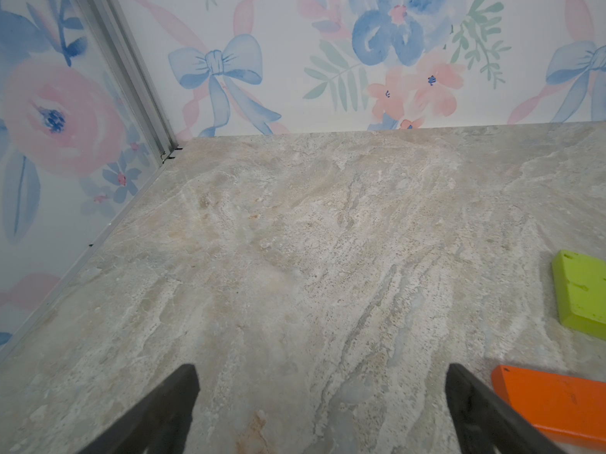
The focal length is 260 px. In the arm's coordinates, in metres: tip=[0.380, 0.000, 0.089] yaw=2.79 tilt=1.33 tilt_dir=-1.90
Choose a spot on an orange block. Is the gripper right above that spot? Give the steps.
Orange block: pixel (581, 411)
Where the gripper would land: (332, 433)
Error right in the picture ≈ 0.134 m
Error up in the picture ≈ 0.004 m
Picture right, in the arm's axes = (cos(yaw), sin(yaw)) = (cos(2.79), sin(2.79)) = (-0.939, 0.344)
Picture up, in the arm's axes = (-sin(yaw), cos(yaw)) = (-0.344, -0.939)
Move = error right * picture right + error up * picture up = 0.134 * (-0.939, 0.344) + 0.004 * (-0.344, -0.939) = (-0.127, 0.042) m
New position = tip + move = (0.380, 0.000) + (-0.127, 0.042) = (0.253, 0.042) m
Length of the move = sqrt((-0.127)^2 + 0.042^2) = 0.134 m
Lined up (within 0.02 m)? 0.134 >= 0.02, so no
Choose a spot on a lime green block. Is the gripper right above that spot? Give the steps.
Lime green block: pixel (591, 313)
Where the gripper would land: (332, 433)
Error right in the picture ≈ 0.175 m
Error up in the picture ≈ 0.056 m
Picture right, in the arm's axes = (cos(yaw), sin(yaw)) = (cos(2.79), sin(2.79)) = (-0.939, 0.344)
Picture up, in the arm's axes = (-sin(yaw), cos(yaw)) = (-0.344, -0.939)
Move = error right * picture right + error up * picture up = 0.175 * (-0.939, 0.344) + 0.056 * (-0.344, -0.939) = (-0.184, 0.008) m
New position = tip + move = (0.380, 0.000) + (-0.184, 0.008) = (0.196, 0.008) m
Length of the move = sqrt((-0.184)^2 + 0.008^2) = 0.184 m
Lined up (within 0.02 m)? 0.184 >= 0.02, so no
